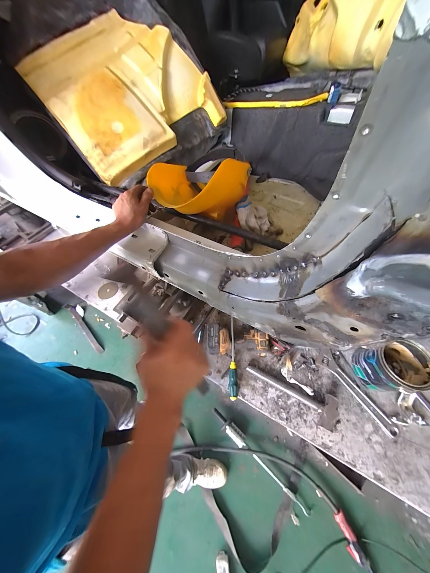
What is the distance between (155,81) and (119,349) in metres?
1.46

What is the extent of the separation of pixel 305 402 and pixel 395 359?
393 millimetres

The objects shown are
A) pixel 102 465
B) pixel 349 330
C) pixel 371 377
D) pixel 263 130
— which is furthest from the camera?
pixel 263 130

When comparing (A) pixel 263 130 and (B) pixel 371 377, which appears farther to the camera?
(A) pixel 263 130

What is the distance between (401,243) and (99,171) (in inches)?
30.78

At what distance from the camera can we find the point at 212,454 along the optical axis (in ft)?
3.25

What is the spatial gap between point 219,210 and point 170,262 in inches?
9.06

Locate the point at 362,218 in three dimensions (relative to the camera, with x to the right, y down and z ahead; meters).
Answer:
(0.169, -0.078, 0.210)

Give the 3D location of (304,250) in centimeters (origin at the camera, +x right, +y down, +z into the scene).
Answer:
(13.5, -5.5, 27.7)

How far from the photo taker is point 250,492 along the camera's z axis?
91.3 centimetres

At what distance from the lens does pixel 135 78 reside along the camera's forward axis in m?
0.64

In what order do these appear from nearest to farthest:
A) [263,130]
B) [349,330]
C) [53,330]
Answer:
1. [349,330]
2. [263,130]
3. [53,330]

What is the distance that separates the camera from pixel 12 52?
33.00 inches

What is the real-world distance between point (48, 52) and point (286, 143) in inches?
34.97

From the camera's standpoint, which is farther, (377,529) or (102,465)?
(377,529)

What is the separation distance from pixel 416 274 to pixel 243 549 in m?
1.36

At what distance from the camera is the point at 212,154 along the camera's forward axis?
0.66 meters

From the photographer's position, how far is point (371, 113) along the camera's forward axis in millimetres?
149

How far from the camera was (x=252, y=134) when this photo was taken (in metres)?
0.76

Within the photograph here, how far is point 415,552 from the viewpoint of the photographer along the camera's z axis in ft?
2.62

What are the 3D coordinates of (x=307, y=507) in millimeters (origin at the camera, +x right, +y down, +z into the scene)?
(447, 1062, 882)

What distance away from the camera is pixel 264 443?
1.02 m

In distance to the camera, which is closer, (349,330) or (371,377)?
(349,330)
